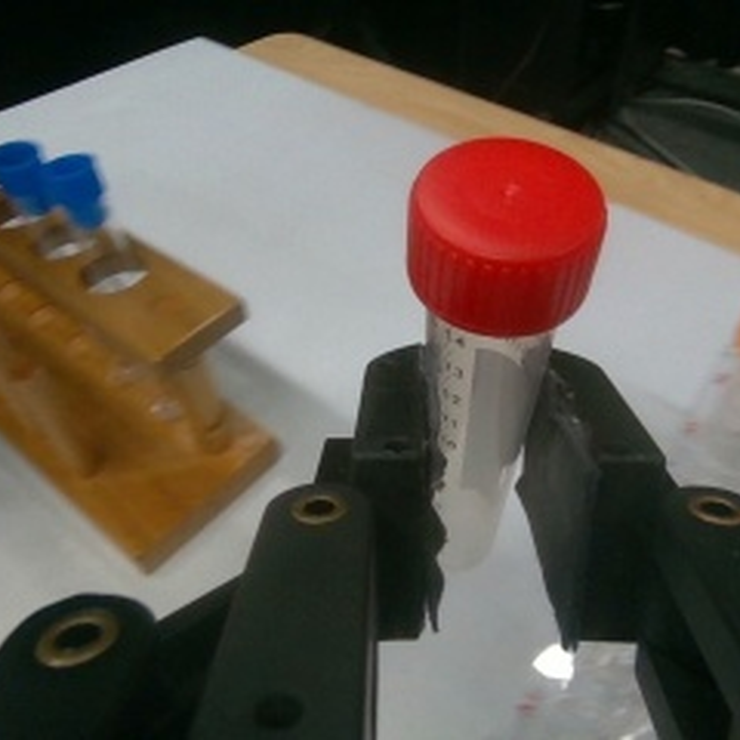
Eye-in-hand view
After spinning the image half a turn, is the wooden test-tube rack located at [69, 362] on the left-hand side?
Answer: no
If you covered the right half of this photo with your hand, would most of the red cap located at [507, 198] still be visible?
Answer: no
